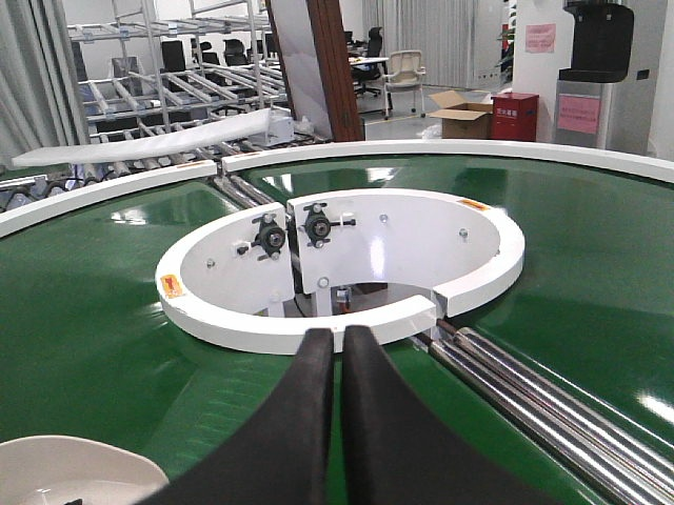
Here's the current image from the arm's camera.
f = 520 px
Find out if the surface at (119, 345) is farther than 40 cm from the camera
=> yes
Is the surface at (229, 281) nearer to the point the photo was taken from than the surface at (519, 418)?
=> no
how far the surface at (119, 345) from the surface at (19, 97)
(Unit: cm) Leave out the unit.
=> 218.5
